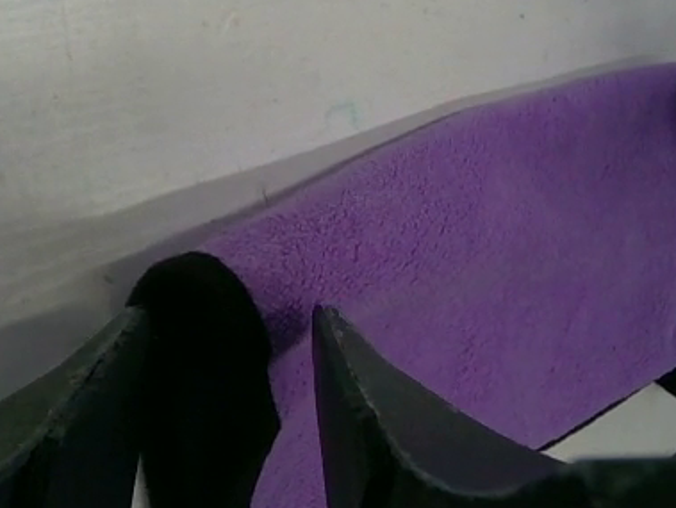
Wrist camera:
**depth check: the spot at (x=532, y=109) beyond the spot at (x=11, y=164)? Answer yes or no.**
yes

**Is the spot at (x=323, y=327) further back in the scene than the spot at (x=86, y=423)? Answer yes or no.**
yes

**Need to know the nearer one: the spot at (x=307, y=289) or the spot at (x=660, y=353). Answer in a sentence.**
Checking the spot at (x=307, y=289) against the spot at (x=660, y=353), the one with less depth is the spot at (x=307, y=289).

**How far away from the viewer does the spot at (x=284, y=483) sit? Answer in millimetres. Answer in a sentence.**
Measured from the camera, the spot at (x=284, y=483) is 200 mm away.

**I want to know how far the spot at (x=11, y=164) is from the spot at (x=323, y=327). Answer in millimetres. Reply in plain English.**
Straight-line distance, the spot at (x=11, y=164) to the spot at (x=323, y=327): 78 mm.

